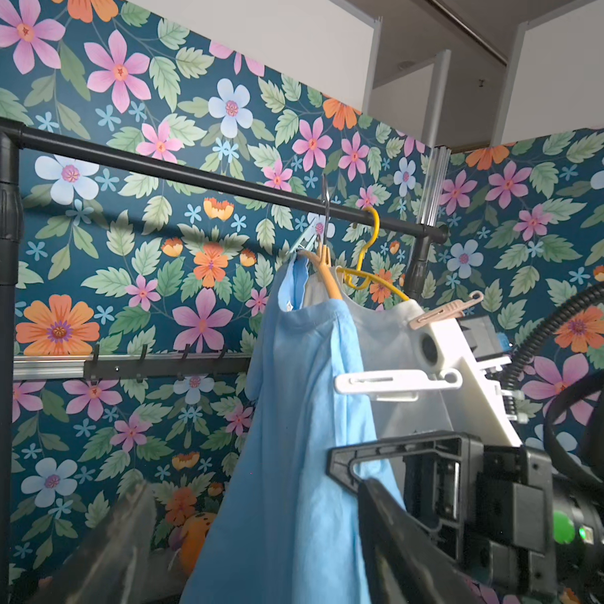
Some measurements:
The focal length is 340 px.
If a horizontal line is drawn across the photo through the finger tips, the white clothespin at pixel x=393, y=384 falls above it.
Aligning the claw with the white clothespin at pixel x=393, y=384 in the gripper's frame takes 8.8 cm right and 5.7 cm down.
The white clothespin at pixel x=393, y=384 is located 15.5 cm from the end effector's fingertips.
